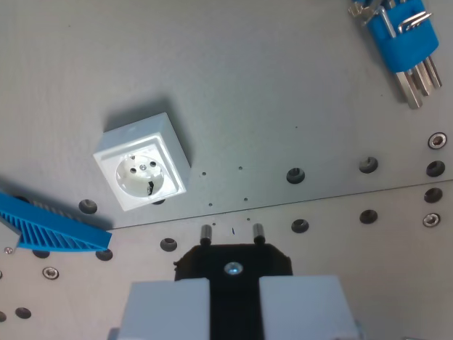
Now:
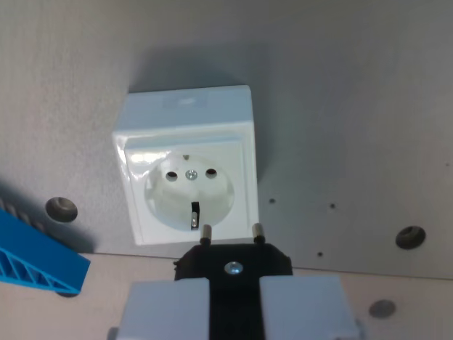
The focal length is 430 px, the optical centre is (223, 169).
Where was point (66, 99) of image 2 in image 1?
[73, 144]
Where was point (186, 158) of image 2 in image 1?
[133, 158]
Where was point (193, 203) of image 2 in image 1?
[149, 182]
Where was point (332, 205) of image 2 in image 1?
[240, 167]
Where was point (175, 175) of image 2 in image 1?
[134, 169]
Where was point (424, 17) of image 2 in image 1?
[243, 53]
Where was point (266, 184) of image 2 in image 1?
[196, 164]
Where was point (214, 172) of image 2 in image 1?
[154, 163]
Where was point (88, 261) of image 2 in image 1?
[111, 234]
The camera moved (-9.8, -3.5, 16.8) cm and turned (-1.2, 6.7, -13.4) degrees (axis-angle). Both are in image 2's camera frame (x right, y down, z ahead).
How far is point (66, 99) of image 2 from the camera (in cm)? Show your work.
Match in image 1: (73, 144)
Lens distortion: small
Corrected for the turn = (73, 144) rotated by (1.2, -6.7, 13.4) degrees = (26, 92)
Shift in x = 26 - 66 = -40 px
Pixels from centre = 26 - 223 = -197 px
Depth = (focal length * move right - pixels from centre * move ahead) / shift = (430 * (-9.8) - (-197) * 16.8) / (-40) = (-4214 - (-3309.6)) / (-40) = -904.4 / (-40) = 22.6 cm
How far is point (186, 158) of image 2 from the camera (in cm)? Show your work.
Match in image 1: (133, 158)
Lens distortion: small
Corrected for the turn = (133, 158) rotated by (1.2, -6.7, 13.4) degrees = (86, 121)
Shift in x = 86 - 186 = -100 px
Pixels from centre = 86 - 223 = -137 px
Depth = (focal length * move right - pixels from centre * move ahead) / shift = (430 * (-9.8) - (-137) * 16.8) / (-100) = (-4214 - (-2301.6)) / (-100) = -1912.4 / (-100) = 19.1 cm
